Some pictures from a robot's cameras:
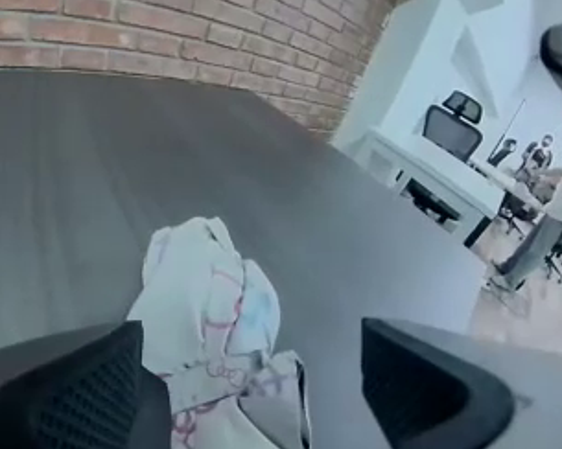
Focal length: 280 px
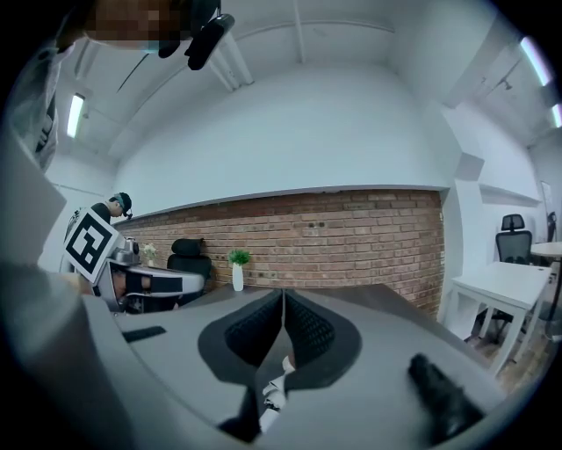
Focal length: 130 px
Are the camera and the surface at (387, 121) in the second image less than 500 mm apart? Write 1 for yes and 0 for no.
0
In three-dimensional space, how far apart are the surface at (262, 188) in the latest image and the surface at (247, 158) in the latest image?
Somewhere around 296 mm.
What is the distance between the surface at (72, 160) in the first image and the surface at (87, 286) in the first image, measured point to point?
They're about 187 mm apart.
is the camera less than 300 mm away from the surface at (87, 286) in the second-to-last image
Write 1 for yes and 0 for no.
1
